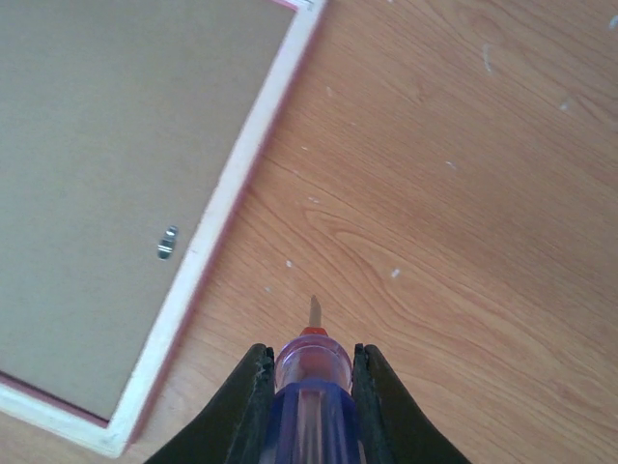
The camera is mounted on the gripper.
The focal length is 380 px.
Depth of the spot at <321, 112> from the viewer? 27.4 cm
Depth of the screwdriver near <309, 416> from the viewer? 7.6 cm
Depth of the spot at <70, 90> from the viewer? 26.3 cm
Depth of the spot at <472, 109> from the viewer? 27.8 cm
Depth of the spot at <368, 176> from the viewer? 27.1 cm
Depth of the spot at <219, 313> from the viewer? 26.1 cm
